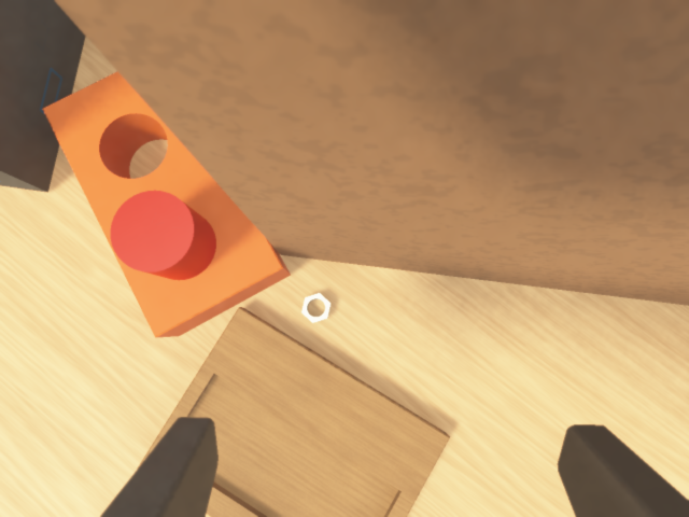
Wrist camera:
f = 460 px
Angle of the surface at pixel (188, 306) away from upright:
90 deg
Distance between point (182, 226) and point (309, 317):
60 mm
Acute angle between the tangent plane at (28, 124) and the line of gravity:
0 deg
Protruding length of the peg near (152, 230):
24 mm
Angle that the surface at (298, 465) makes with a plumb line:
90 deg
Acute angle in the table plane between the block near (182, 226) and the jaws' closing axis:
60 deg
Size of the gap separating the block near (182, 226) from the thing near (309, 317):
11 mm
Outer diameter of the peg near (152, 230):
24 mm
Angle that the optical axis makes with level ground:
82 deg
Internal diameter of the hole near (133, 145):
24 mm
